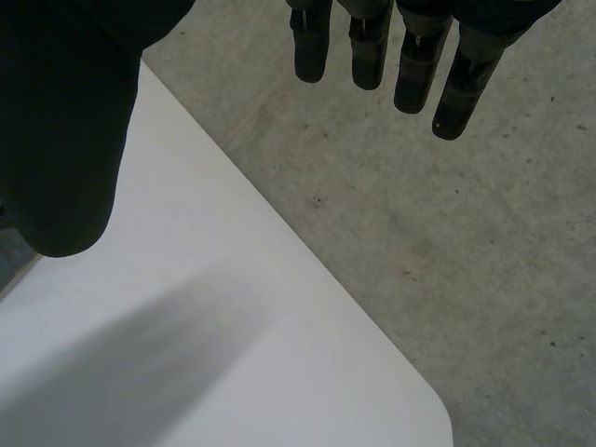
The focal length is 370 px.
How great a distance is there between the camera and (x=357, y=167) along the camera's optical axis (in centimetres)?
64.3

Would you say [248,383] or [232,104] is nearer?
[248,383]

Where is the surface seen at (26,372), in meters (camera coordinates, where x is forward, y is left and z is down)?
(0.234, 0.173, 0.098)

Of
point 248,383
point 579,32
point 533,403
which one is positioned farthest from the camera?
point 533,403

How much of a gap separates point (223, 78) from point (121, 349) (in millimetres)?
555

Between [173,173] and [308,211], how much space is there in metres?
0.259

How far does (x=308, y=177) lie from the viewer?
2.222 feet

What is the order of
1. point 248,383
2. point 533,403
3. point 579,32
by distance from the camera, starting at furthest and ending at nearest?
1. point 533,403
2. point 579,32
3. point 248,383

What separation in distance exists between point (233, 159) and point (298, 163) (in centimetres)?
13.5

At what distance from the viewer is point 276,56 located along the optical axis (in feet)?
2.157

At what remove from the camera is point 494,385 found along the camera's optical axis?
630mm

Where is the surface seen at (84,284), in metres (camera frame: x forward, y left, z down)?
(0.305, 0.176, 0.054)

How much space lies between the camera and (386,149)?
0.621 meters

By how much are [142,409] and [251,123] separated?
0.537 metres

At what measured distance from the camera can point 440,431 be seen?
58.0 cm

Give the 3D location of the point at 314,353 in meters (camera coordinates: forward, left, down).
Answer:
(0.477, -0.026, 0.173)

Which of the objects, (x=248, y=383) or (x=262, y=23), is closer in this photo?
(x=248, y=383)

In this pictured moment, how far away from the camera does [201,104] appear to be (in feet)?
2.377

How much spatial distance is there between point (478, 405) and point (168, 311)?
1.931 feet

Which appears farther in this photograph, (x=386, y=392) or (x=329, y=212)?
(x=329, y=212)

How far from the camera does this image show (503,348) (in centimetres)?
61.4

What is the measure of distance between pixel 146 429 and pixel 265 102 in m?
0.559

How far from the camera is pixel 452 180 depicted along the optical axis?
0.594m
